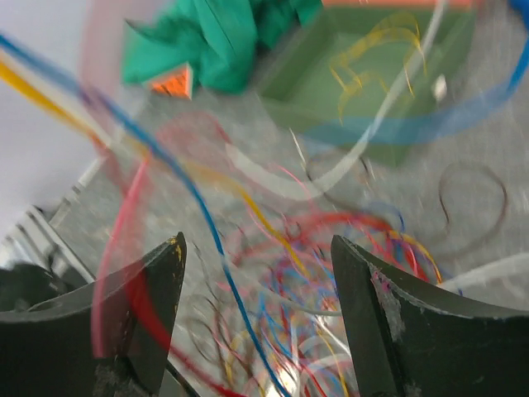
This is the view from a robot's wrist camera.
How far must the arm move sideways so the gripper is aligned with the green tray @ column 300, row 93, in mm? My estimate is 60 millimeters right.
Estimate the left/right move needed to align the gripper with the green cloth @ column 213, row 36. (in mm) 66 millimeters left or so.
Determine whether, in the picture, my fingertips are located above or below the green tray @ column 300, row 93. In the picture, the fingertips are below the green tray @ column 300, row 93.
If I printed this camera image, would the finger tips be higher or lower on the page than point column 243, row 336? In the camera image, the finger tips appear higher than point column 243, row 336.
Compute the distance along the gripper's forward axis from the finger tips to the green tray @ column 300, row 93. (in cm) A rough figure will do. Around 35 centimeters forward.
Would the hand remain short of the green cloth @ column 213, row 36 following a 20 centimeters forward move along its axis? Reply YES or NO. YES.
